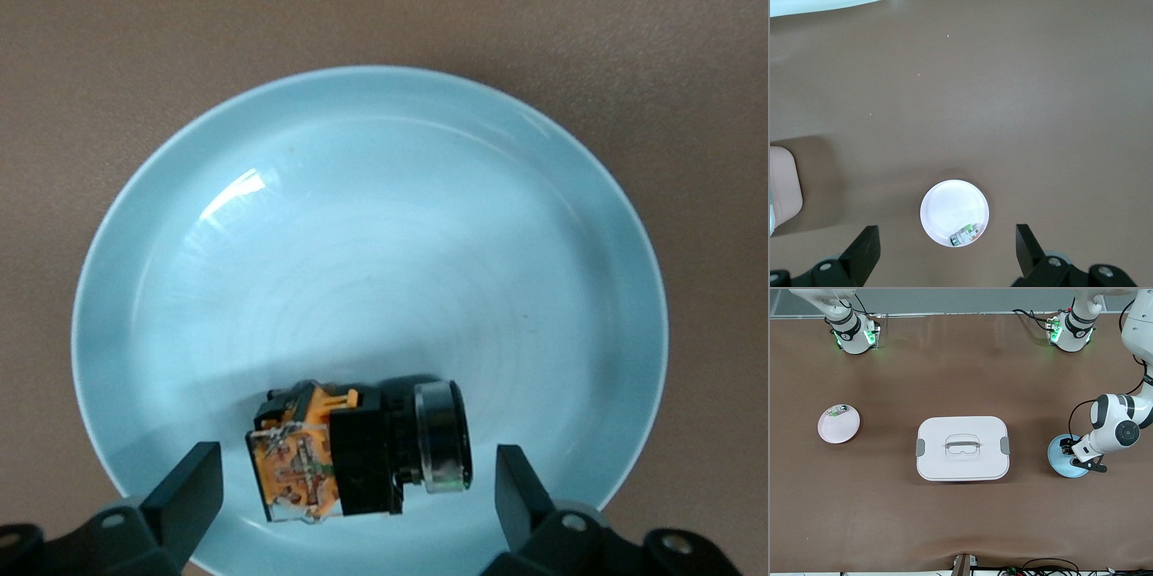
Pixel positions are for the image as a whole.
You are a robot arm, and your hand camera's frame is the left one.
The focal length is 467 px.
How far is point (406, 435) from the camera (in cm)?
14.1
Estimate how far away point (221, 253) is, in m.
0.147
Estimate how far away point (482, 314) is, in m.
0.157
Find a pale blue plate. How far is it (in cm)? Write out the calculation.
Position in the image: (361, 216)
Opposite edges: (73, 320), (666, 320)
Apparent size = 666 − 73 = 593 px
Physical size ≈ 18.0 cm
Depth = focal length × physical size ÷ apparent size = 467 × 18.0 ÷ 593 = 14.2 cm
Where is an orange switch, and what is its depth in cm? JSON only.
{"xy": [357, 450], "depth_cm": 13.8}
